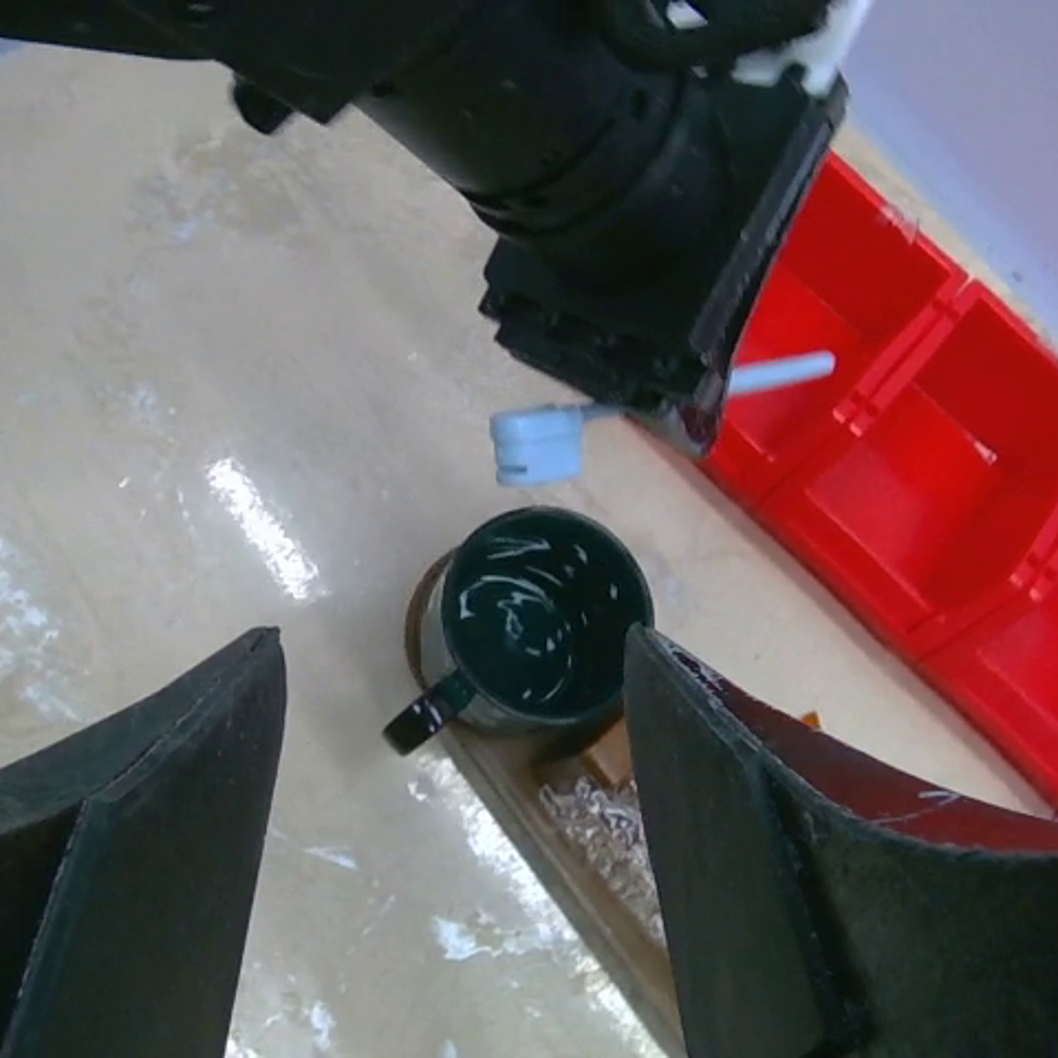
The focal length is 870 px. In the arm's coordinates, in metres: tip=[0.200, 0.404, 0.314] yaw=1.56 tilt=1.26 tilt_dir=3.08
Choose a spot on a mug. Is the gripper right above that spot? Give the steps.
Mug: pixel (538, 618)
Where the gripper would land: (365, 802)
Gap right in the image ≈ 0.077 m
Gap up in the image ≈ 0.083 m
Image right, in the arm's axes = (cos(yaw), sin(yaw)) = (cos(1.56), sin(1.56)) = (0.011, 1.000)
Image up, in the arm's axes = (-sin(yaw), cos(yaw)) = (-1.000, 0.011)
Move = gap right · image right + gap up · image up = 0.077 · (0.011, 1.000) + 0.083 · (-1.000, 0.011) = (-0.082, 0.078) m
New position = tip + move = (0.200, 0.404) + (-0.082, 0.078) = (0.118, 0.482) m
Length of the move = √((-0.082)² + 0.078²) = 0.113 m
Lined up (within 0.02 m)? 0.113 ≥ 0.02, so no
